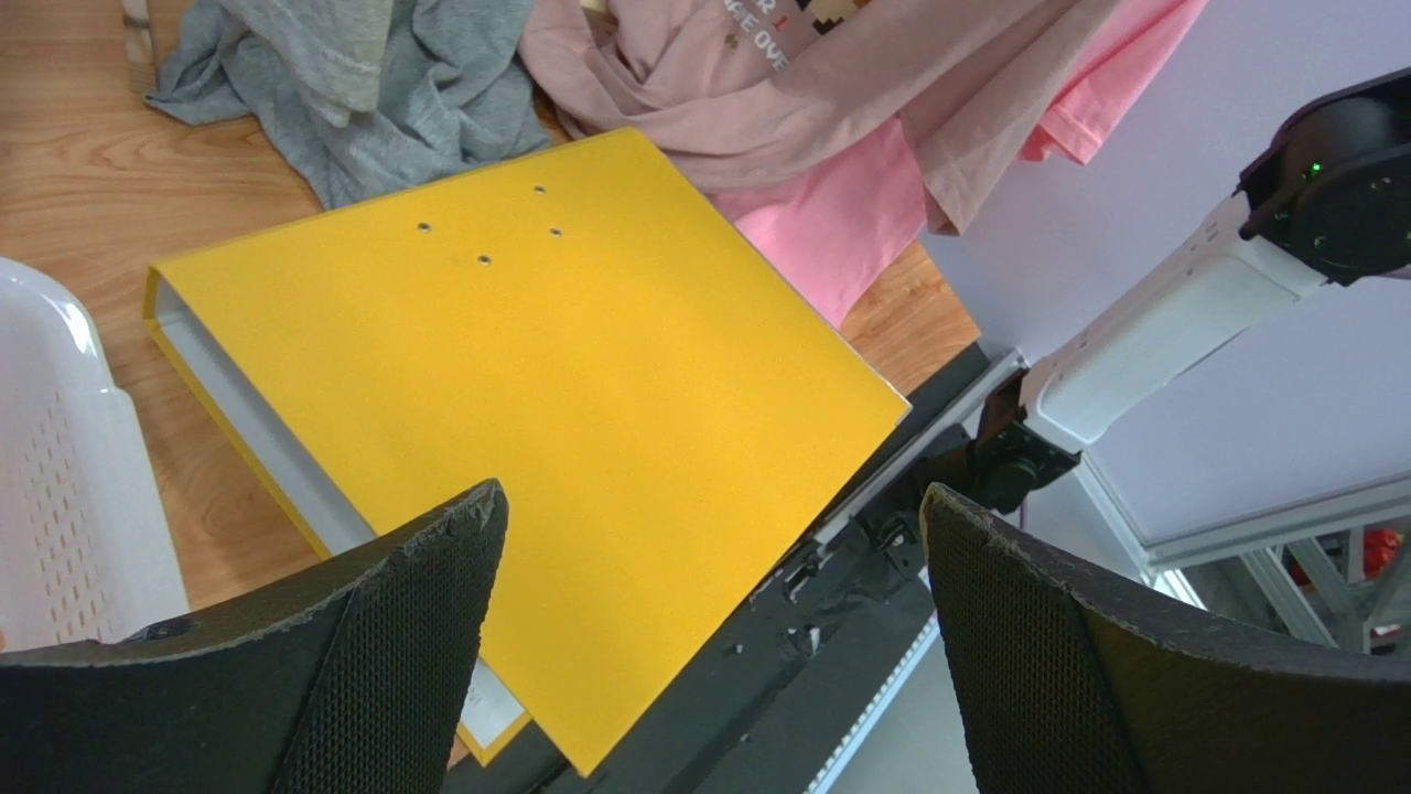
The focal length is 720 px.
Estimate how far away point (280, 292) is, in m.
0.32
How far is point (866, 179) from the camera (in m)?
0.71
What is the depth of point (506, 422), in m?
0.34
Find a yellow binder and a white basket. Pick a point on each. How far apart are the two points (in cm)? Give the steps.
Yellow binder: pixel (521, 323), depth ≈ 37.5 cm
White basket: pixel (90, 575), depth ≈ 25.0 cm
Offset in the image plane ≈ 15.7 cm
Depth offset = 37.5 - 25.0 = 12.5 cm
Straight-line distance = √(offset in the image plane² + depth offset²) = √(15.7² + 12.5²) = 20.1 cm
